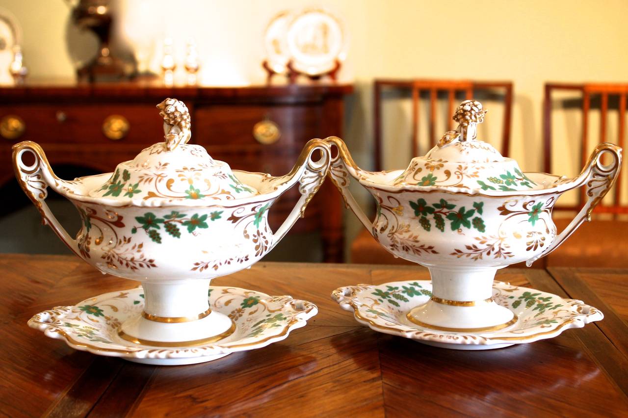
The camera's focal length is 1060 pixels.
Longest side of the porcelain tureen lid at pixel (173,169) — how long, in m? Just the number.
0.118
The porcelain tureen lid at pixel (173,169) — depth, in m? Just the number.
0.742
